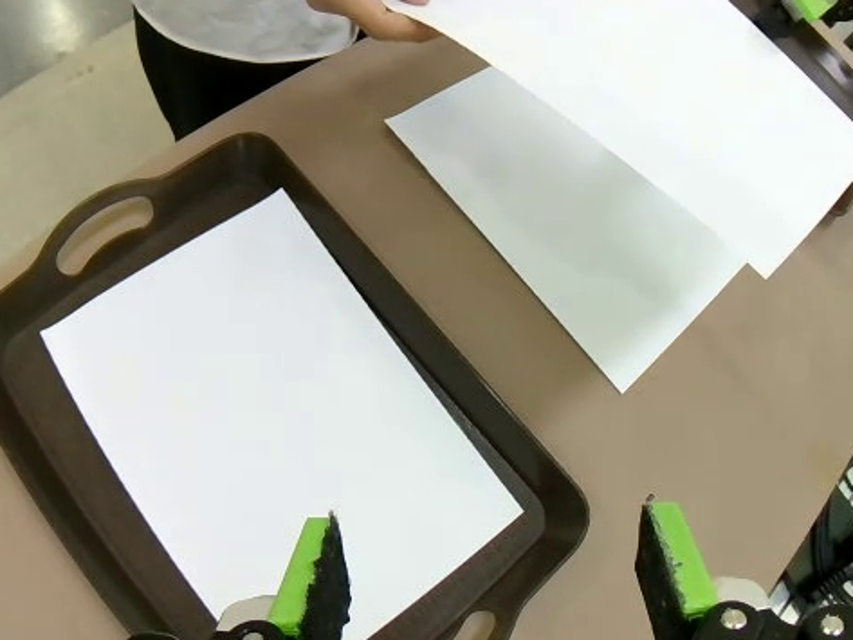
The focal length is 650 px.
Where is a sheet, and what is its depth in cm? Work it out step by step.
Pixel: (615, 260)
Opposite edges: (447, 91), (684, 328)
Size in pixels = √((684 - 447)² + (328 - 91)²) = 335 px
Physical size ≈ 29.3 cm
Depth = focal length × physical size / size in pixels = 650 × 29.3 / 335 = 56.9 cm
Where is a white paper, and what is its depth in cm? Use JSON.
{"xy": [251, 404], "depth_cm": 42.1}
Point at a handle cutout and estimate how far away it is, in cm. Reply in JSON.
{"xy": [130, 215], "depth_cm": 43.9}
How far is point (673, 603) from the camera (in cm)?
11.0
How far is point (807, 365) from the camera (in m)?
0.559
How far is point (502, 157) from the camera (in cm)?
54.3
